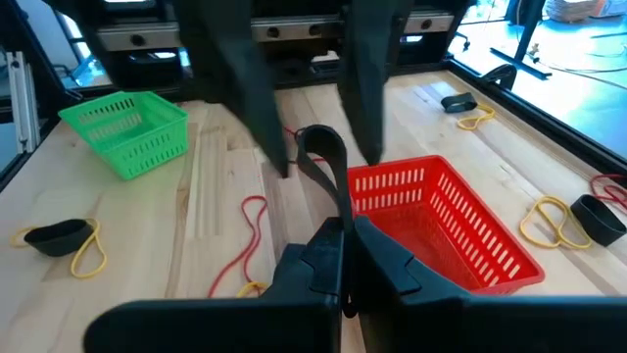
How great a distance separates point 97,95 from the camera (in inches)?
23.14

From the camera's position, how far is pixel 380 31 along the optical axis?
0.428 ft

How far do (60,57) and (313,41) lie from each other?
11.976 feet

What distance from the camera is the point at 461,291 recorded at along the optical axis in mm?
58

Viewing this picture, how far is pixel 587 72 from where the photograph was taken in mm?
2768

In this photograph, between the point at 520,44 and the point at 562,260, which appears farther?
the point at 520,44

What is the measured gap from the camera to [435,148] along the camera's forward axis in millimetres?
439

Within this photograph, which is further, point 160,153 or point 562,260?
point 160,153

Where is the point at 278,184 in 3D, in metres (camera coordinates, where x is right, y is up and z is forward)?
(-0.050, -0.008, 0.387)

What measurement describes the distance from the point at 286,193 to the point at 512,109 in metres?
0.40

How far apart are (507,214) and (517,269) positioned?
0.394 feet

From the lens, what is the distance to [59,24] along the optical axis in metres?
2.70

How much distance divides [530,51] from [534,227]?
3.65 m

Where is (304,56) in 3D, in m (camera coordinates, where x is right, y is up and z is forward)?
(-0.009, 0.065, 0.170)

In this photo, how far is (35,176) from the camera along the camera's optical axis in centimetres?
41.1

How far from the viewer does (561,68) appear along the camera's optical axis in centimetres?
286.0

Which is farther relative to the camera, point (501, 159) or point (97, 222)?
point (501, 159)
